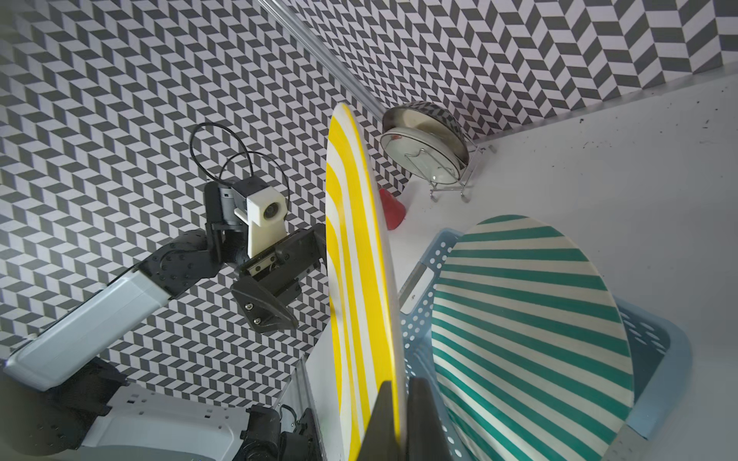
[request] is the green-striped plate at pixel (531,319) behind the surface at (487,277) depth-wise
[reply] No
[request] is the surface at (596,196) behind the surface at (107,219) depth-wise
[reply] No
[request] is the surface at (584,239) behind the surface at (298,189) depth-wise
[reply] No
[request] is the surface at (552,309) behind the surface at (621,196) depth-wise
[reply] No
